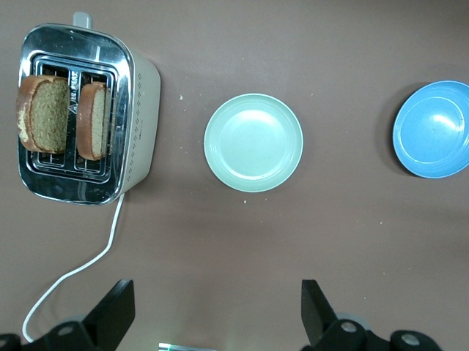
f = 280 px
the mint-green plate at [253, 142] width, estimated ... 201 mm
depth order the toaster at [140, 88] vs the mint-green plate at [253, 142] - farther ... the mint-green plate
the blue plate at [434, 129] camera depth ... 594 mm
